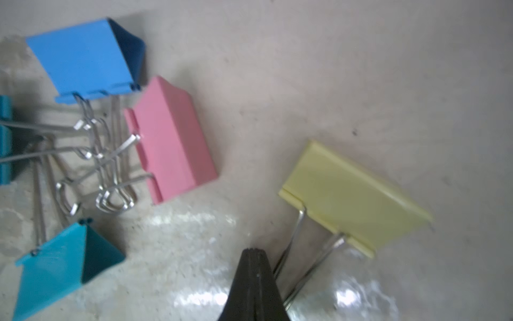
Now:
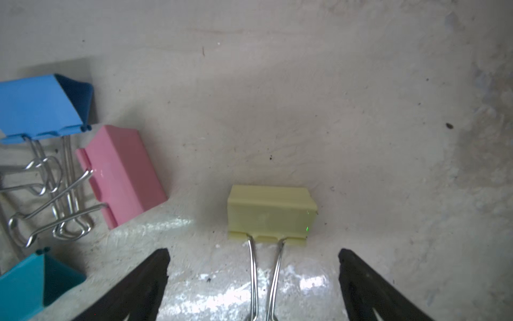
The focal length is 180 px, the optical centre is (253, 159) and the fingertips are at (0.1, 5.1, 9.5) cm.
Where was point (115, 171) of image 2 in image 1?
[165, 134]
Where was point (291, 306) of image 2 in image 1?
out of view
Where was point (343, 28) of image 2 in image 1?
out of view
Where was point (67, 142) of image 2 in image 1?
[116, 106]
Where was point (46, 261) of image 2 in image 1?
[87, 233]
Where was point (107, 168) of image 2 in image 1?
[156, 132]
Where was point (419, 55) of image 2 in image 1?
out of view
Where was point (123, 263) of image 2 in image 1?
[164, 246]
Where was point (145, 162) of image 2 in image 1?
[197, 130]
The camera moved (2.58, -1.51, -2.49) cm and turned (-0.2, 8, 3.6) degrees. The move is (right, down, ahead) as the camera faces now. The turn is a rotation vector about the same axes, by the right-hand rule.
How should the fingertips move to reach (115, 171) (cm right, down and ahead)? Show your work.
Same point in image 1: (165, 134)
Lens distortion: small
Corrected for the turn = (165, 134) rotated by (0.2, -8, -3.6) degrees = (130, 138)
Shift in y = 138 - 171 = -33 px
Pixels from centre = 138 - 159 = -21 px
Depth = (focal length * move down - pixels from centre * move ahead) / shift = (180 * (-1.51) - (-21) * (-2.49)) / (-33) = (-271.8 - 52.29) / (-33) = -324.09 / (-33) = 9.8 cm
Right of the camera = (x - centre x) * depth / focal length = (115 - 253) * 9.8 / 180 = -7.5 cm
Down from the camera = (y - centre y) * depth / focal length = (171 - 159) * 9.8 / 180 = 0.7 cm
Offset = (right, down, depth) - fingertips = (-7.5, 0.7, 9.8) - (0.1, 5.1, 9.5) = (-7.6, -4.4, 0.3) cm
Would the fingertips close on that exact spot? no
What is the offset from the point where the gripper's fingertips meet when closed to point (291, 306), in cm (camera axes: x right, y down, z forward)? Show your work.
Same point in image 1: out of view, so can't triangulate
Estimated depth: about 12.4 cm
Right of the camera: about 2.6 cm
Down from the camera: about 9.4 cm
Offset = (right, down, depth) - fingertips = (2.6, 9.4, 12.4) - (0.1, 5.1, 9.5) = (2.5, 4.3, 2.9) cm
Would the fingertips close on that exact spot? no
